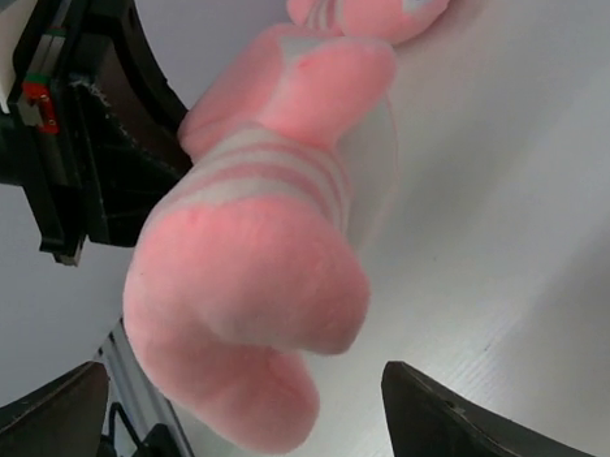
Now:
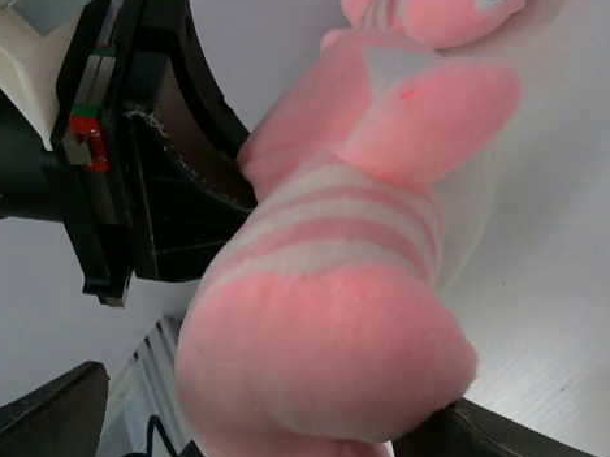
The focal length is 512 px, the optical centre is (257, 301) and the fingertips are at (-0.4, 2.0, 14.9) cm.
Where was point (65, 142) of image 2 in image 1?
[19, 105]
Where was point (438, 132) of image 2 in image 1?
[331, 94]
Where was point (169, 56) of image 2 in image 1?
[112, 38]
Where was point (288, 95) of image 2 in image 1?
[219, 77]
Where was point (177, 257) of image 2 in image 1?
[125, 222]
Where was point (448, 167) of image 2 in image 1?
[342, 125]
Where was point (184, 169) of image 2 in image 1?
[125, 137]
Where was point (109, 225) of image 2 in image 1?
[61, 186]
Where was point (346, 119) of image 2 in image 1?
[264, 92]
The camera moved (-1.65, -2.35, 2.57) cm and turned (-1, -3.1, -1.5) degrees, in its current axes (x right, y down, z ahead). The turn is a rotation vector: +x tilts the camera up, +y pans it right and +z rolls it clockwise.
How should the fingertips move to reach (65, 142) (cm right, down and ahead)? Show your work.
In image 1: (19, 105)
Lens distortion: small
Without the rotation = (19, 105) rotated by (1, 3.1, 1.5) degrees = (56, 94)
Shift in y = 94 - 142 = -48 px
Pixels from centre = 94 - 301 = -207 px
Depth = (focal length × move down - pixels from centre × move ahead) / shift = (512 × (-2.35) - (-207) × 2.57) / (-48) = (-1203.2 - (-531.99)) / (-48) = -671.21 / (-48) = 14.0 cm
Right of the camera = (x - centre x) × depth / focal length = (65 - 257) × 14.0 / 512 = -5.2 cm
Down from the camera = (y - centre y) × depth / focal length = (142 - 301) × 14.0 / 512 = -4.3 cm
From the fingertips = (right, down, depth) - fingertips = (-5.2, -4.3, 14.0) - (-0.4, 2.0, 14.9) = (-4.8, -6.3, -0.9) cm
Between the fingers? no
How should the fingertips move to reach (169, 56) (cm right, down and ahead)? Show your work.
In image 1: (112, 38)
Lens distortion: too large to triangulate
Depth ≈ 14.9 cm
Right of the camera = (x - centre x) × depth / focal length = (169 - 257) × 14.9 / 512 = -2.6 cm
Down from the camera = (y - centre y) × depth / focal length = (56 - 301) × 14.9 / 512 = -7.1 cm
From the fingertips = (right, down, depth) - fingertips = (-2.6, -7.1, 14.9) - (-0.4, 2.0, 14.9) = (-2.2, -9.1, 0.0) cm
Between the fingers? no
